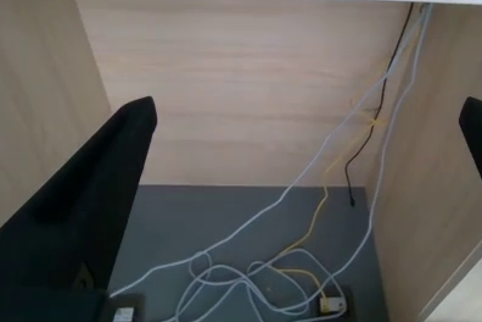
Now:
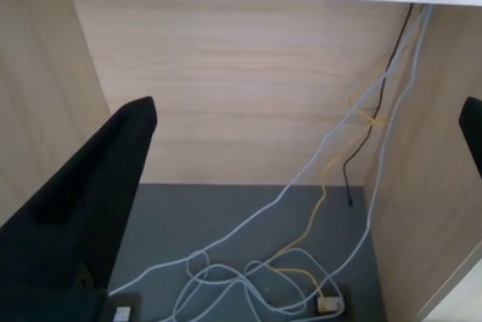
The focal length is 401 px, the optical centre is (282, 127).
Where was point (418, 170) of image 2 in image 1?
[418, 170]
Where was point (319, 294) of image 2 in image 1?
[321, 294]
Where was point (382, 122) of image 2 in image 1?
[383, 123]
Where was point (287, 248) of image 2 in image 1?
[290, 249]
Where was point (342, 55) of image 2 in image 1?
[343, 56]
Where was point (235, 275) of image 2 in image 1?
[238, 275]
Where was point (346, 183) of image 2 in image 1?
[348, 184]
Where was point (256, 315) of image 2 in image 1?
[258, 315]
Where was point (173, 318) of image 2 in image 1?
[176, 319]
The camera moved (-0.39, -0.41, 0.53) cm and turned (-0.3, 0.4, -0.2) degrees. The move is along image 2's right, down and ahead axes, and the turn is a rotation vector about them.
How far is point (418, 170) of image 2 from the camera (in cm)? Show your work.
In image 1: (418, 170)
Lens distortion: small
Without the rotation = (418, 170) rotated by (0.3, -0.4, 0.2) degrees = (415, 168)
Parallax in x = 415 − 418 = -3 px, too small to triangulate
Depth ≈ 84.6 cm
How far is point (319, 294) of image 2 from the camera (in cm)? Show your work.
In image 1: (321, 294)
Lens distortion: small
Without the rotation = (321, 294) rotated by (0.3, -0.4, 0.2) degrees = (318, 292)
Parallax in y = 292 − 294 = -2 px, too small to triangulate
Depth ≈ 105.6 cm
